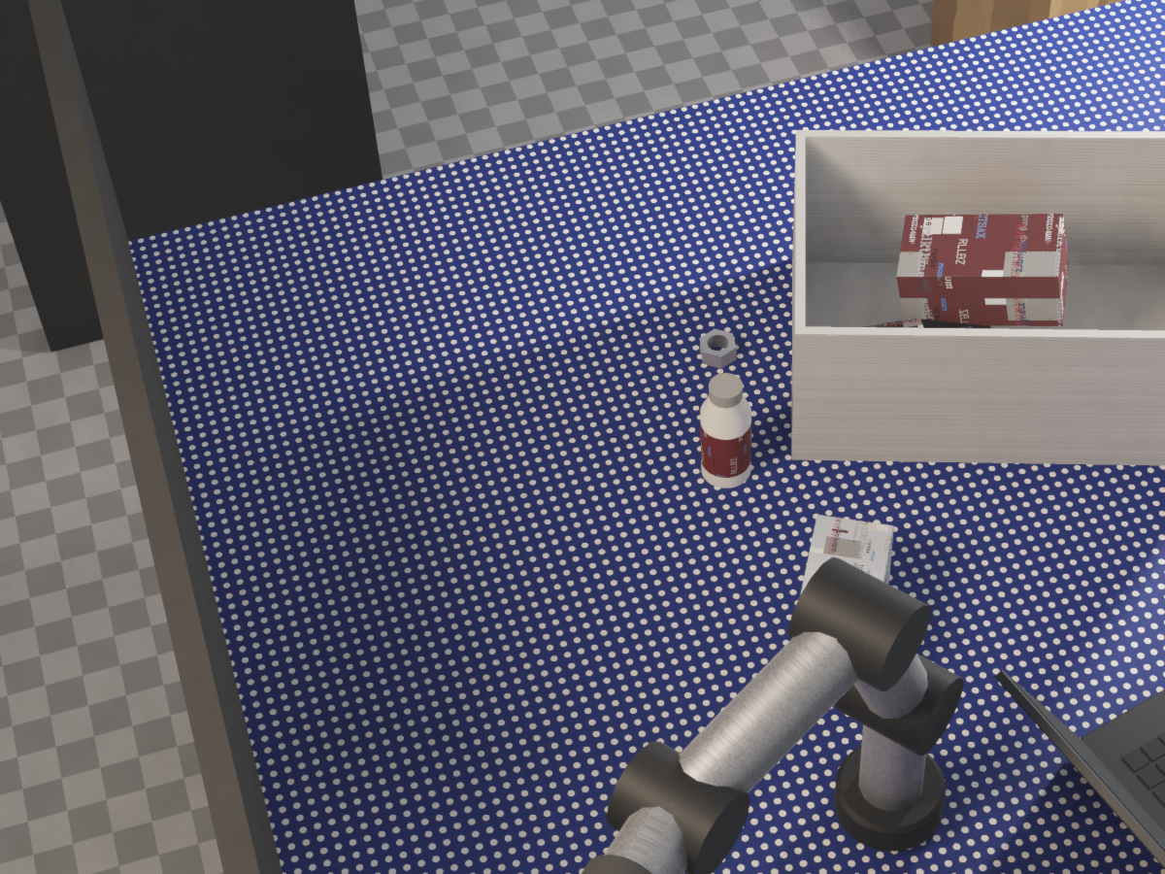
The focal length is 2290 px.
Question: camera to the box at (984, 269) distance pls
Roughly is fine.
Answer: approximately 205 centimeters

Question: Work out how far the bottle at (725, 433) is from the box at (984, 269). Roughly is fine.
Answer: approximately 28 centimeters

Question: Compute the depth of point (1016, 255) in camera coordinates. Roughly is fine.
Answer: approximately 205 centimeters

